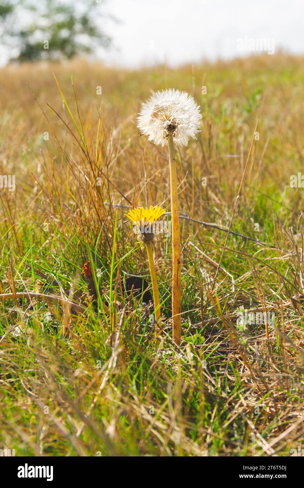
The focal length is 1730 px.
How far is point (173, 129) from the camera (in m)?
1.12
